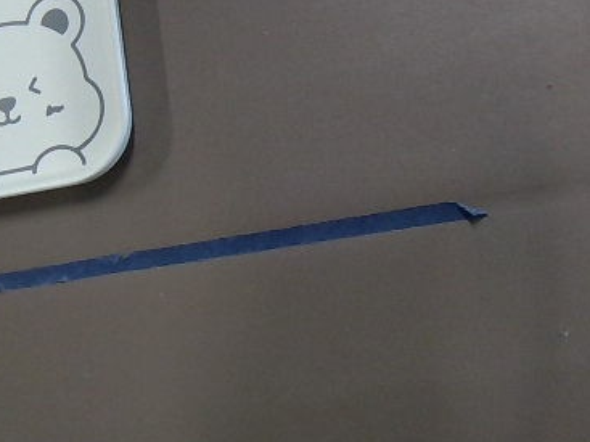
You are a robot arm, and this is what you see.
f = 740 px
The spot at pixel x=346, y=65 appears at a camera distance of 15.0 inches.
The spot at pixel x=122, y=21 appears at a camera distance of 16.1 inches.
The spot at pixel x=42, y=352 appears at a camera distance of 15.8 inches.
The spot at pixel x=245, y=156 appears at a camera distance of 15.2 inches.
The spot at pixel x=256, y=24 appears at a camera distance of 15.4 inches.
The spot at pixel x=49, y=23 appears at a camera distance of 16.4 inches.
